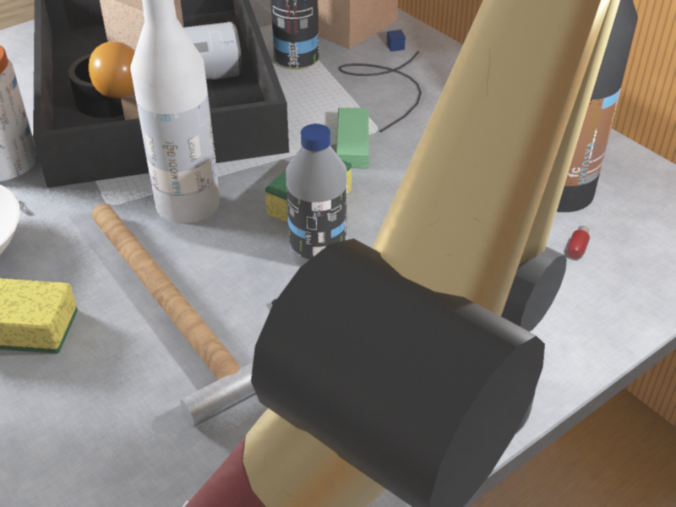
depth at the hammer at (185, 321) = 35.1 inches
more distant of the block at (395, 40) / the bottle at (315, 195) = the block
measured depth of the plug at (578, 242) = 38.7 inches
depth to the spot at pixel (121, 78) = 43.5 inches
